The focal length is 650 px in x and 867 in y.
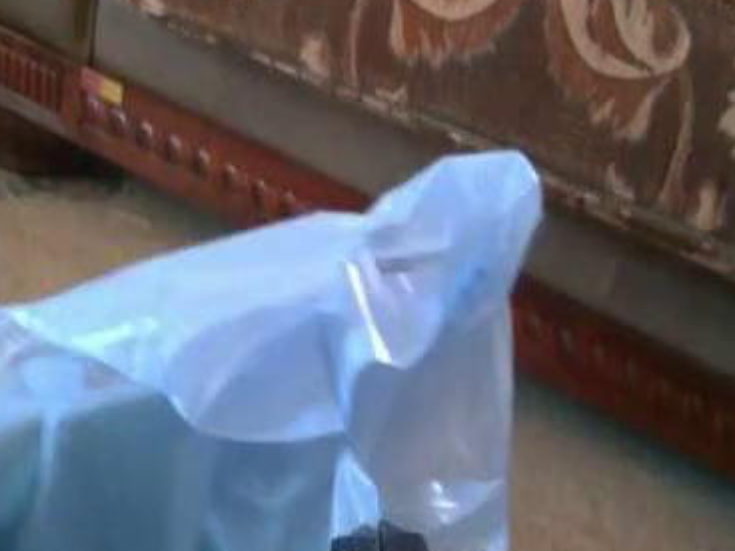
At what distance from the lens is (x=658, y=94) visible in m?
0.622

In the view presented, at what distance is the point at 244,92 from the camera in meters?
0.787

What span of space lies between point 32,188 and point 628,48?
766 millimetres

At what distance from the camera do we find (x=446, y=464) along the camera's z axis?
0.237 meters

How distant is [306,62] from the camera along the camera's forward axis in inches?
26.72

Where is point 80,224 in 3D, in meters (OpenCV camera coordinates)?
(-0.392, -0.052, 0.873)

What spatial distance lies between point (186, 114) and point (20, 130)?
0.910 feet

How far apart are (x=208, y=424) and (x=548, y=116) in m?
0.498

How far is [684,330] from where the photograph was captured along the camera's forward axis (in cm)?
75.9

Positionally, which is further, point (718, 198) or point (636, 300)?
point (636, 300)

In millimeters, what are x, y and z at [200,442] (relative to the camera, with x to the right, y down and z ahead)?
(-59, 44, 225)

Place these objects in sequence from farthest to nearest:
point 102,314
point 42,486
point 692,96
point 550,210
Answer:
point 550,210, point 692,96, point 102,314, point 42,486

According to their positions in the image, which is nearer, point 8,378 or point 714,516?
point 8,378

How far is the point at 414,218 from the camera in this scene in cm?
24.7

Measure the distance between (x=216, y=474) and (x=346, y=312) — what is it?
6.3cm

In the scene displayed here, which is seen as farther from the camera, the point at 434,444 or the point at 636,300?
the point at 636,300

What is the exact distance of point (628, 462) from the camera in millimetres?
864

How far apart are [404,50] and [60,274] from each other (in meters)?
0.461

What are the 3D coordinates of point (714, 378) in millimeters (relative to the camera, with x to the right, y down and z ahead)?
(401, 91, 768)

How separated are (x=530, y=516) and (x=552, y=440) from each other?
0.141 m

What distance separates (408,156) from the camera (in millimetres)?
766

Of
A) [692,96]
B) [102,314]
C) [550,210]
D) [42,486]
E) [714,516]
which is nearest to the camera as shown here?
[42,486]

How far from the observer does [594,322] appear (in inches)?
30.42
